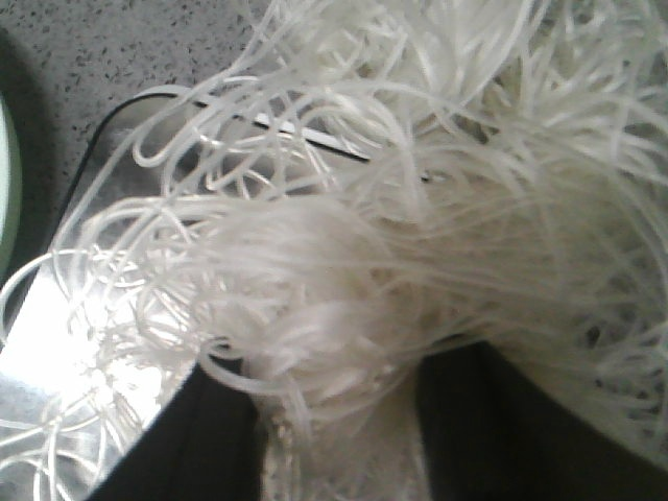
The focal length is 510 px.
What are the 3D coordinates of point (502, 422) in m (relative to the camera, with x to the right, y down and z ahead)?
(0.028, 0.029, 0.083)

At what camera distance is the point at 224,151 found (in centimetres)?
16.3

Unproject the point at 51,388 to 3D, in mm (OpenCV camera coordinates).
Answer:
(-93, 50, 173)

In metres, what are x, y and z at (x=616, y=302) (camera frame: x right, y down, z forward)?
(0.075, 0.017, 0.136)

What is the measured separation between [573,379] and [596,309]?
0.80 inches

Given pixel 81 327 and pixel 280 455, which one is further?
pixel 81 327

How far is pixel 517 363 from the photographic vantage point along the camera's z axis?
12.2 cm

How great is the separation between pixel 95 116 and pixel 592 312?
185 millimetres

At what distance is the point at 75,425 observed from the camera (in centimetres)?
16.6

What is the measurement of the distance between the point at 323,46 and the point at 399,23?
0.027 metres

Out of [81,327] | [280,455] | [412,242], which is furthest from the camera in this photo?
[81,327]

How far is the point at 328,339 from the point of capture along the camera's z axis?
0.106 m

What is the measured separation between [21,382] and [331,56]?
0.150 metres

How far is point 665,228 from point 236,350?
120 millimetres

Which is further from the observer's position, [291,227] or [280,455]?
[291,227]

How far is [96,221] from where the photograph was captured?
0.166 meters

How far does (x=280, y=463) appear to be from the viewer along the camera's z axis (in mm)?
103

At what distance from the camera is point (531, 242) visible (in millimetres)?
132

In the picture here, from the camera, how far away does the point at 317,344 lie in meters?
0.106

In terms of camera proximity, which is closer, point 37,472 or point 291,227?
point 291,227

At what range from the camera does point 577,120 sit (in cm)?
15.2

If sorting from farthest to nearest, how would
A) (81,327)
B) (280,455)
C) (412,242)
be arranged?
(81,327), (412,242), (280,455)

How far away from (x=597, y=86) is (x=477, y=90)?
0.037m
